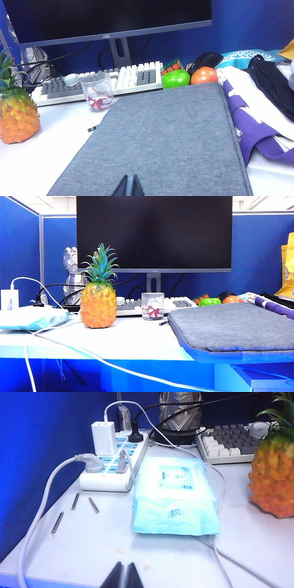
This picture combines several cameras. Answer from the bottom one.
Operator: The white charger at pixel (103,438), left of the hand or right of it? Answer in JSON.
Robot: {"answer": "left"}
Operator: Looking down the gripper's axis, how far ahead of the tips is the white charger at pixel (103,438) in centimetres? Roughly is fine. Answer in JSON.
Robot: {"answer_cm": 42}
